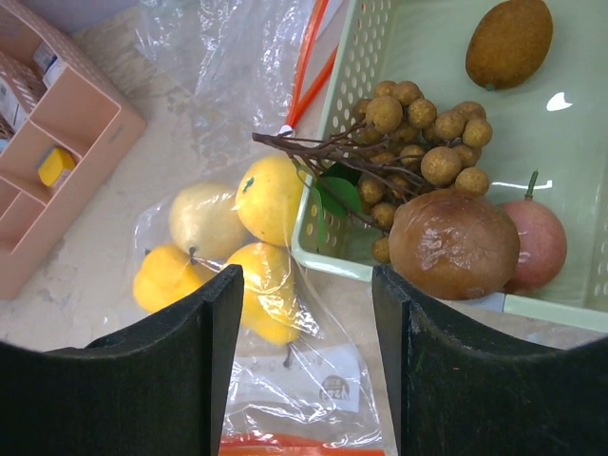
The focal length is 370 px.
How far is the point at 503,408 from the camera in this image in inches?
2.17

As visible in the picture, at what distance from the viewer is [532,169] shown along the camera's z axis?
292 millimetres

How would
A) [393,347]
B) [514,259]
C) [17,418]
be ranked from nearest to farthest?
[17,418] → [393,347] → [514,259]

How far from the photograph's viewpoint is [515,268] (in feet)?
0.70

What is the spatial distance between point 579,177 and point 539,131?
48 millimetres

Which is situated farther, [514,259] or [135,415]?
[514,259]

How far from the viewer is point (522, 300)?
8.11 inches

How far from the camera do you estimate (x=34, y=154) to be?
1.565ft

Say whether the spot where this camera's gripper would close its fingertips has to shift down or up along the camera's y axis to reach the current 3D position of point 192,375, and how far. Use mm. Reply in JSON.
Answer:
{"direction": "down", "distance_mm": 17}

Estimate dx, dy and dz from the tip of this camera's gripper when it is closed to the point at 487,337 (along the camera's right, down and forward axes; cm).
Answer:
(3.8, 0.6, -7.2)

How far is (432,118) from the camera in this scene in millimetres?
269

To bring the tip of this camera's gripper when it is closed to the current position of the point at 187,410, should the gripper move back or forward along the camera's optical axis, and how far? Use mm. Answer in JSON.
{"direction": "back", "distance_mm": 67}

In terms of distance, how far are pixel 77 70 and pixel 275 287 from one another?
14.83 inches

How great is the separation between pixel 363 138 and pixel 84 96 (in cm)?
39.0

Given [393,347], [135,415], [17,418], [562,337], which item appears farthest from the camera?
[562,337]

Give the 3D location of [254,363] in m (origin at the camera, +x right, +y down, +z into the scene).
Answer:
(-0.054, 0.125, 0.357)

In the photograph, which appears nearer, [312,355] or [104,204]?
[312,355]

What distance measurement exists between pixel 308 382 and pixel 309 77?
309mm

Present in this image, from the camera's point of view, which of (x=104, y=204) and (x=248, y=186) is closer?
(x=248, y=186)

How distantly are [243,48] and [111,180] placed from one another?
24.6 cm

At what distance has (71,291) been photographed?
48.3 cm

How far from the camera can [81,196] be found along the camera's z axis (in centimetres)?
49.4

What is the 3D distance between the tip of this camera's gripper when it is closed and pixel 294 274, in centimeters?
16.8

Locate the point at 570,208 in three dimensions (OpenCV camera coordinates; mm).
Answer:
(195, -18, 276)

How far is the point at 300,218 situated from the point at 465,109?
146 mm

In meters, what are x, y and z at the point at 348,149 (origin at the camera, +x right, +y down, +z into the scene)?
(0.027, -0.059, 0.262)

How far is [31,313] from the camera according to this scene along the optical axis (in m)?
0.51
